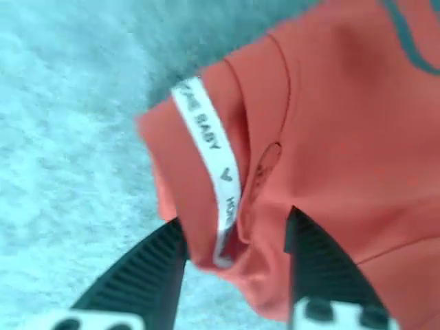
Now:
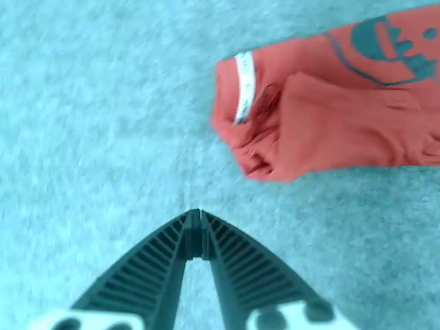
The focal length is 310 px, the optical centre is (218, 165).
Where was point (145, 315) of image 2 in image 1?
on the gripper
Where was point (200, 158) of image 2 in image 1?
hidden
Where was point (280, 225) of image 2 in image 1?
hidden
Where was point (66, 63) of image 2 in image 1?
out of view
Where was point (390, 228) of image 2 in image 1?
out of view
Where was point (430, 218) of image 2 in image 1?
out of view
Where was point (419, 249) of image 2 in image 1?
out of view
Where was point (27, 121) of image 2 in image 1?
out of view
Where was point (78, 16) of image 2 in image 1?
out of view
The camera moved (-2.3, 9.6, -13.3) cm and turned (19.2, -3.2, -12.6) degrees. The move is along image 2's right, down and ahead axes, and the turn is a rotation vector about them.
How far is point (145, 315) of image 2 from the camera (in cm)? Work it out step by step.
In image 1: it moves with the camera, so can't triangulate
Depth by eye ≈ 8.0 cm
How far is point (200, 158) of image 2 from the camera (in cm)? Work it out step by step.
In image 1: hidden, so can't triangulate
Depth by eye ≈ 27.0 cm
